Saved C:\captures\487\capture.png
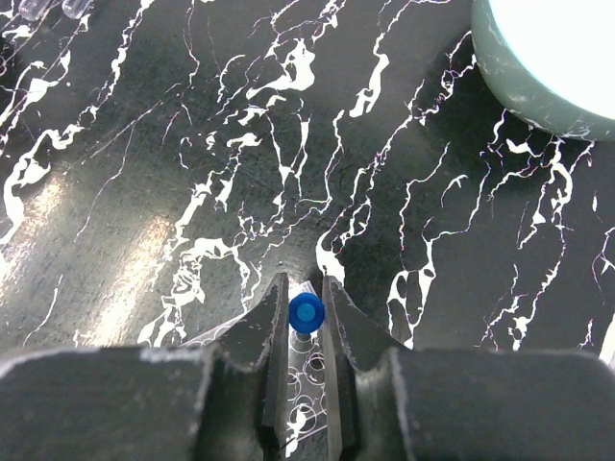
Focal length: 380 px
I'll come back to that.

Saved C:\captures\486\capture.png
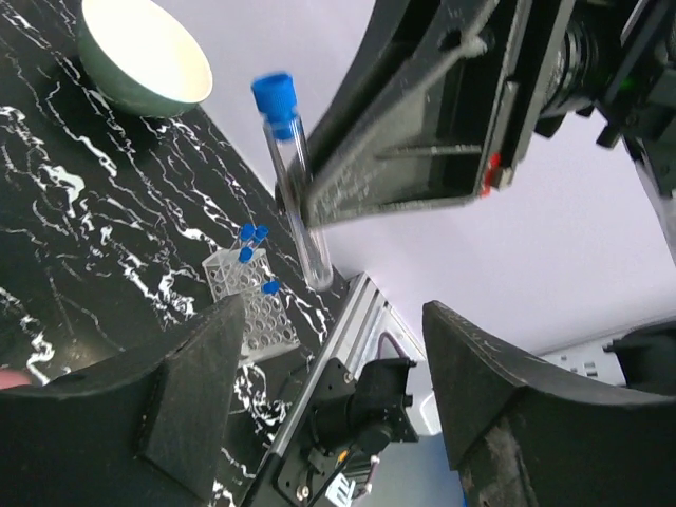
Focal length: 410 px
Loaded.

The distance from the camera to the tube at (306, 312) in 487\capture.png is 5 inches.
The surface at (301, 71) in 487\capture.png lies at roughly 10 inches from the camera.
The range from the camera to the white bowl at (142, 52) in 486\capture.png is 20 inches.
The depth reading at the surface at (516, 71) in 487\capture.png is 8 inches.
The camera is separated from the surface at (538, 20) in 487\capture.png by 7 inches.
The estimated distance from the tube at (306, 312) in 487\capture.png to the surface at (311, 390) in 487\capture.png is 5 inches.
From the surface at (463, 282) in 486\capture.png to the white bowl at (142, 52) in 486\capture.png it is 24 inches.
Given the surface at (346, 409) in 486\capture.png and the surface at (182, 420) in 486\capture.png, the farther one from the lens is the surface at (346, 409) in 486\capture.png.
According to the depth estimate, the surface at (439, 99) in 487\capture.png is 10 inches from the camera.
